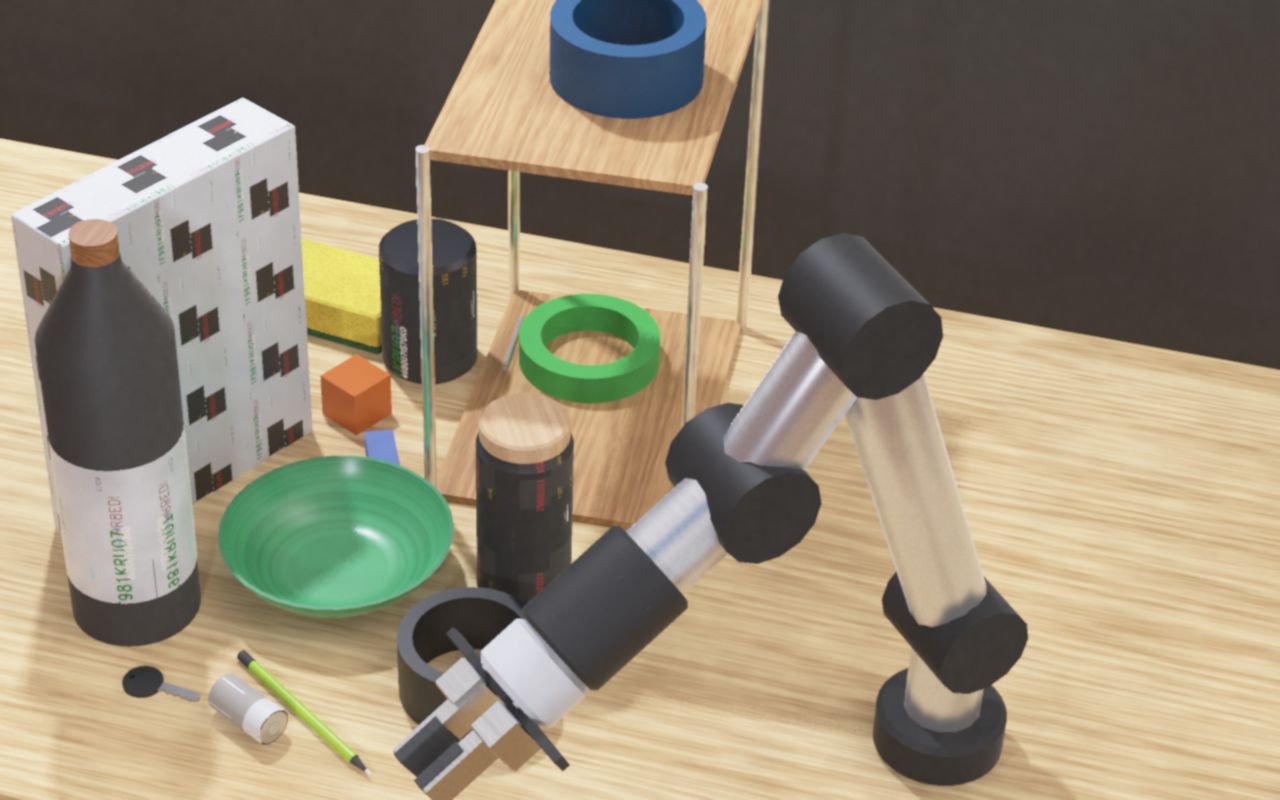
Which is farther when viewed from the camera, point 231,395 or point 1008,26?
point 1008,26

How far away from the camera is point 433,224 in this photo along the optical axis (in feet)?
6.534

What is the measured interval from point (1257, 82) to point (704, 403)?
0.516 m

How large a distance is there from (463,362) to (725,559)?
0.929ft

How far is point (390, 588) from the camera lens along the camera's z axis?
182.5cm

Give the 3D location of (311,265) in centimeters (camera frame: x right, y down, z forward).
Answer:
(-26.0, -10.6, 206.9)

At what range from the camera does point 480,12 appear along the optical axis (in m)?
2.230

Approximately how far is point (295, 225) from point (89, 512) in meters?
0.267

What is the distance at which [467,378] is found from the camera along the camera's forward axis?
2.022 meters

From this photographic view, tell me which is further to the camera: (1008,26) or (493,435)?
(1008,26)

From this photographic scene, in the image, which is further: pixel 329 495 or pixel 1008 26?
pixel 1008 26

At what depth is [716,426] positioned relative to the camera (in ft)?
4.973

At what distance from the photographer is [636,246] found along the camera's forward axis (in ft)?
7.658

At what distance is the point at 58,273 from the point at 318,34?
0.644 meters

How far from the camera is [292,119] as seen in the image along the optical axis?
235.1cm

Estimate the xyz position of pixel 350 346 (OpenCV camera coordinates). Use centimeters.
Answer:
(-22.7, -4.2, 204.7)

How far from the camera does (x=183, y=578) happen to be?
5.803 feet
